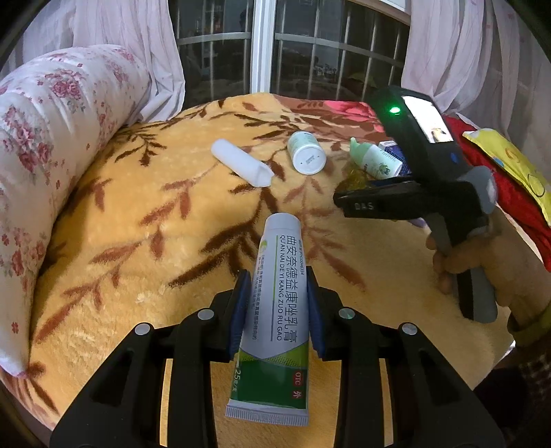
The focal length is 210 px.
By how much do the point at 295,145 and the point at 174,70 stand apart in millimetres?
429

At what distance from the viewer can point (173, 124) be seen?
40.3cm

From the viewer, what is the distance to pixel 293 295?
0.103 m

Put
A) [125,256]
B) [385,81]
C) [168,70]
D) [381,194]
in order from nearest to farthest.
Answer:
[381,194] < [125,256] < [168,70] < [385,81]

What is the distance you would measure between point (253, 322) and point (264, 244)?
0.050 m

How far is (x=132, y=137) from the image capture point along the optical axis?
1.152 feet

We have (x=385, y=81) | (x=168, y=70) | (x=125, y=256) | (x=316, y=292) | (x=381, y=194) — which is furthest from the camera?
(x=385, y=81)

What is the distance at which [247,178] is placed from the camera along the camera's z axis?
245 mm

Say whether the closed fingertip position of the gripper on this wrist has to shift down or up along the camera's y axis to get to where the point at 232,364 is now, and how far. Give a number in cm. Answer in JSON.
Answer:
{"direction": "down", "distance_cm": 5.6}

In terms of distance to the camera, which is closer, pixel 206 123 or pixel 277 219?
pixel 277 219

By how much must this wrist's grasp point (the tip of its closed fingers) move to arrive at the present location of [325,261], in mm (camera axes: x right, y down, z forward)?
(46, 1, 64)

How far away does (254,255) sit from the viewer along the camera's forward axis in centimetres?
19.3

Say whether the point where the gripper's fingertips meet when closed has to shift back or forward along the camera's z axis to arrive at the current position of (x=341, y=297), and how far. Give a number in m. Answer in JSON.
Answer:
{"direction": "forward", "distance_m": 0.026}

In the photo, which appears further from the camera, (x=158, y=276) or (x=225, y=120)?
(x=225, y=120)

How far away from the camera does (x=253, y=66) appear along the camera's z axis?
443 millimetres

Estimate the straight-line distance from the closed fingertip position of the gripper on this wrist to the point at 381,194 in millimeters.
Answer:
95

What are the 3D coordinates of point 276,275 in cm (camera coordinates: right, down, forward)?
(-0.1, 2.8, 11.0)

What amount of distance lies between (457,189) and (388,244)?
0.136 meters

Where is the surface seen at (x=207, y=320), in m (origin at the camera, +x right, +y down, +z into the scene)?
(-0.027, 0.038, 0.073)

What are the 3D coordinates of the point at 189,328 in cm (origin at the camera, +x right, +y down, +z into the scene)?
(-3.3, 3.9, 6.7)

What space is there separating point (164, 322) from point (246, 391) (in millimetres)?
91

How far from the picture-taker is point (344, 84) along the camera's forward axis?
616mm

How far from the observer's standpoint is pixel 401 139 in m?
0.120

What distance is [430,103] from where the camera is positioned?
0.419ft

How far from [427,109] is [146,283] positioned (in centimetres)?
27.5

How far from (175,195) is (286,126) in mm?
281

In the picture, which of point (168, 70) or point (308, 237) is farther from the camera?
point (168, 70)
